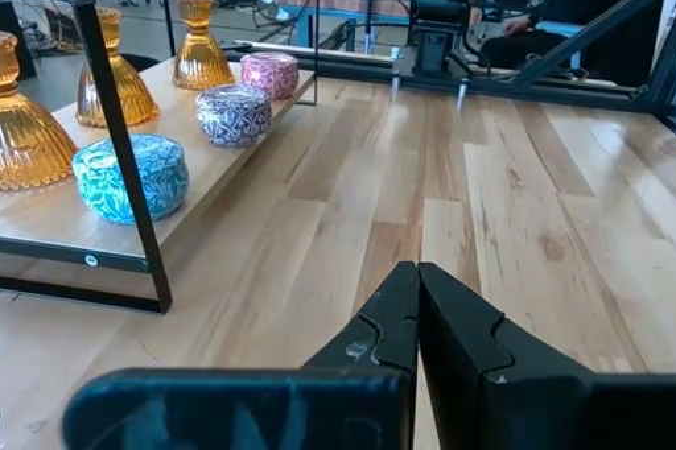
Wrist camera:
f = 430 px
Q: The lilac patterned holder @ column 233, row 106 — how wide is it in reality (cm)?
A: About 6.0 cm, judging by the image.
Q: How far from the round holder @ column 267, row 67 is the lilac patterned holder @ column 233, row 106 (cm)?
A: About 13.0 cm apart.
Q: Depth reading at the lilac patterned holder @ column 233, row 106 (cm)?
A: Estimated at 34.9 cm.
